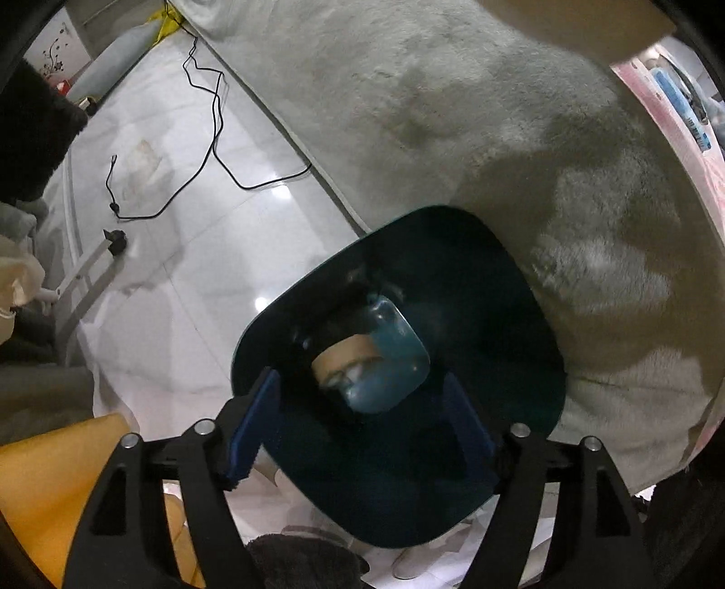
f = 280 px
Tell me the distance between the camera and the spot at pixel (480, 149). 5.6 in.
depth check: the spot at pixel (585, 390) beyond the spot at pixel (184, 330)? No.
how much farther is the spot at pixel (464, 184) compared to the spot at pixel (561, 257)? 1.3 in.
